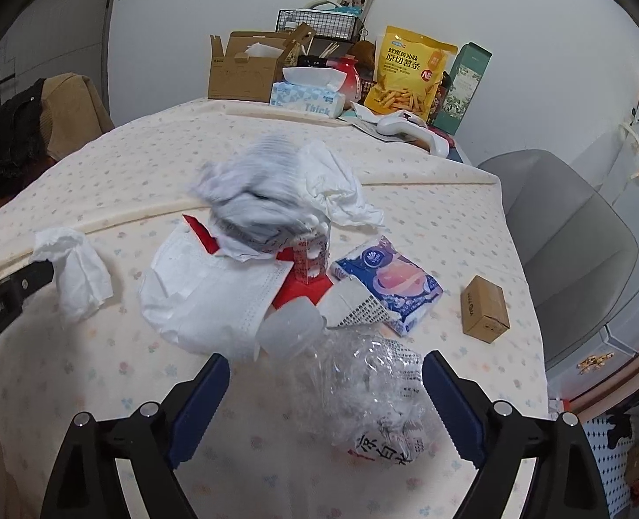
The direct distance between the surface at (x=505, y=267) and the surface at (x=351, y=175) works out to 22 cm.
When the surface at (x=270, y=401) and the surface at (x=243, y=88) are compared by camera distance, the farther is the surface at (x=243, y=88).
The surface at (x=505, y=267) has a depth from the camera of 27 cm.
Depth comparison of the surface at (x=223, y=437) and the surface at (x=351, y=175): the farther is the surface at (x=351, y=175).
